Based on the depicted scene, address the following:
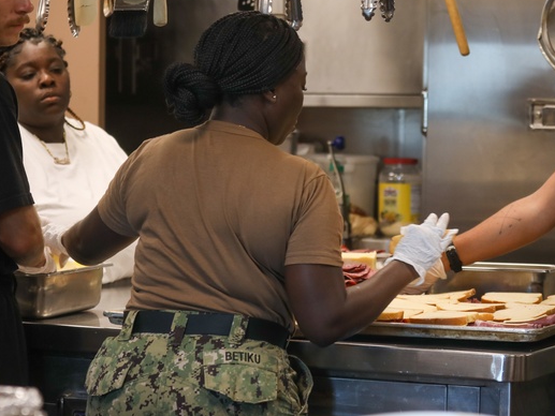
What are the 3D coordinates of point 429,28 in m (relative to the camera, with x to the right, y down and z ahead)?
(0.59, -0.70, 4.82)

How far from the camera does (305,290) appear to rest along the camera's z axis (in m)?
2.29

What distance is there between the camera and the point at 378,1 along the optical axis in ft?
9.03

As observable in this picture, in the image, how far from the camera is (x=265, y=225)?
7.52 feet

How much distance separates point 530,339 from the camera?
2.62 metres

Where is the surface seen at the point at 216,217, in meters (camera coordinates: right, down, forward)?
(-0.11, 0.02, 2.31)

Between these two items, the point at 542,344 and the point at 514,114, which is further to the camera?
the point at 514,114

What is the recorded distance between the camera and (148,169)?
94.7 inches

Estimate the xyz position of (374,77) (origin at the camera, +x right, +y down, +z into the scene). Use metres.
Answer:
(0.40, -0.54, 5.14)

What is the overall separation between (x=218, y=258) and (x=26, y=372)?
67cm

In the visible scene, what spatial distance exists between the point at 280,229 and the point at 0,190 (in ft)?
1.99

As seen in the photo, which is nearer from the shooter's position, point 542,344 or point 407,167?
point 542,344

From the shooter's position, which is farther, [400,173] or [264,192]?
[400,173]

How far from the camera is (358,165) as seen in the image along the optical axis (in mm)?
5254

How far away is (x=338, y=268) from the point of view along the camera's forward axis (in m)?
2.33

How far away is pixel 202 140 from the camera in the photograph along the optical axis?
238 cm

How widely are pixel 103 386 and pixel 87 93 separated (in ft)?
10.0

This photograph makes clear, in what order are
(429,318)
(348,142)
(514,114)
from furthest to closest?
(348,142), (514,114), (429,318)

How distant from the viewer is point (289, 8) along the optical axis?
2.94 metres

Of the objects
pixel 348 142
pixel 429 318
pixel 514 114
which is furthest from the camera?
pixel 348 142

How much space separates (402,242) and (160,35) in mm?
3432

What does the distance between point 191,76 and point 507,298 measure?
109cm

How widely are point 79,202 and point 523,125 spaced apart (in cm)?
177
